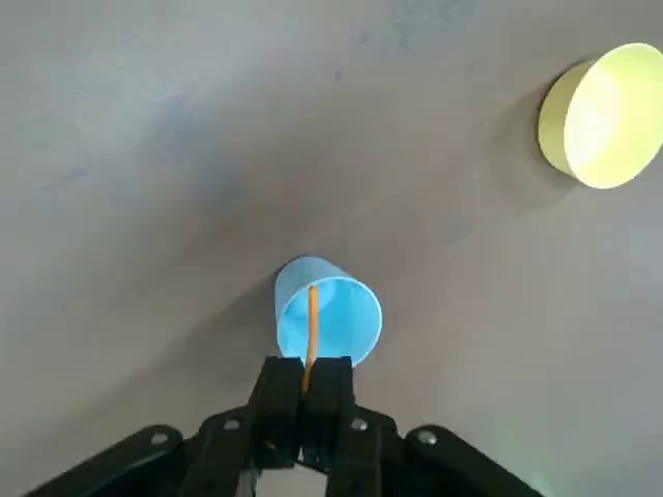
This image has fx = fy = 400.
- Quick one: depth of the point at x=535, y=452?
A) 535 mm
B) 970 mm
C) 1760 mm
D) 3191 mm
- A
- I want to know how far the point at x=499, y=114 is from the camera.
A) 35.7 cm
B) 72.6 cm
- A
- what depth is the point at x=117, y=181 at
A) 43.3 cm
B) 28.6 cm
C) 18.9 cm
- B
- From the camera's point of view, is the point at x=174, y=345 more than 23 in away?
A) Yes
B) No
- B
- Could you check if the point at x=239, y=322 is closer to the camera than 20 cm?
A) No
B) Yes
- A
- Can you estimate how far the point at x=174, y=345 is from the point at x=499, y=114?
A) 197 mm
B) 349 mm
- B
